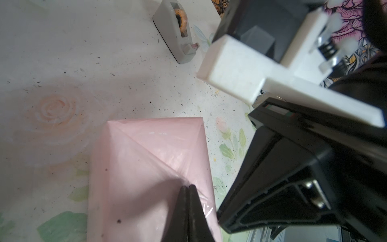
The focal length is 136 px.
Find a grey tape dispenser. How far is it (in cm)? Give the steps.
Position in the image: (176, 36)
Edge pixels: (162, 38), (188, 23)
Apparent span = sqrt((188 - 162)^2 + (38 - 23)^2) = 30 px
Actual span ≈ 6.5 cm
Distance from the camera = focal length * actual span / apparent span = 136 * 6.5 / 30 = 29.5 cm
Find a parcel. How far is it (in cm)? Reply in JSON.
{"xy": [146, 167], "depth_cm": 8.6}
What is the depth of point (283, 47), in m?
0.06
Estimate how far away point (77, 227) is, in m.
0.15
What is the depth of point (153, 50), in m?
0.29
